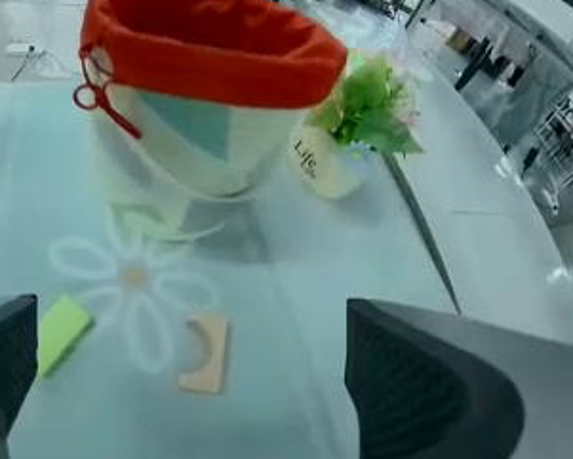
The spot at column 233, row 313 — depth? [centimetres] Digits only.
26.3
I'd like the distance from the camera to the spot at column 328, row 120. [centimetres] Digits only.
28.5
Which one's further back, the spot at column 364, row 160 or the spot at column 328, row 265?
spot at column 328, row 265
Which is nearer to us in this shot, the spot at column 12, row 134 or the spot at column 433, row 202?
spot at column 12, row 134
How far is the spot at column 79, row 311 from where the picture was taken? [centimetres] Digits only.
18.4
